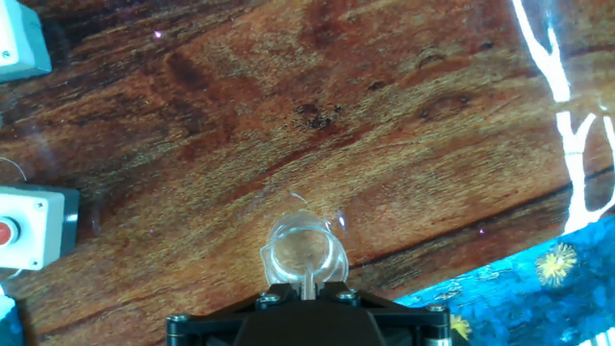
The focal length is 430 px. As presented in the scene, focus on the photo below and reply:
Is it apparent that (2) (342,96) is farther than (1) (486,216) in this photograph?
No

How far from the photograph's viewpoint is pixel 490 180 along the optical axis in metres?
0.575

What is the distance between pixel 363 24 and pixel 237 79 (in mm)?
169

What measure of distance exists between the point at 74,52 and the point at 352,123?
336mm

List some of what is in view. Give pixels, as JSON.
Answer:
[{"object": "rod", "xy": [307, 283]}]

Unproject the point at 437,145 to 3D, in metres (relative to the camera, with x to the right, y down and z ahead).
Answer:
(0.163, -0.043, 0.562)

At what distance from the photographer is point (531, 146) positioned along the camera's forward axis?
1.893 ft

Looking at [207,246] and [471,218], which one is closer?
[207,246]

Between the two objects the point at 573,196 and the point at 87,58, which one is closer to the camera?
the point at 87,58

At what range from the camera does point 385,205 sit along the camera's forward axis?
1.846 feet

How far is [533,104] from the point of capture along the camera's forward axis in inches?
22.48

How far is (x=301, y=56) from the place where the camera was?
0.531 meters

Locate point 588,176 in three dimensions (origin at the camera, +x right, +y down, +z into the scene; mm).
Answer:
(376, -4, 591)

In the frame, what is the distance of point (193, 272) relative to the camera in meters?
0.544

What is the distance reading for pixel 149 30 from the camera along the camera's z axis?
1.666 ft

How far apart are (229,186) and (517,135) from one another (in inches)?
14.97

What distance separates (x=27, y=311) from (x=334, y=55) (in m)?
0.489

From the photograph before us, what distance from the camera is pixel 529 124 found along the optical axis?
57.3cm
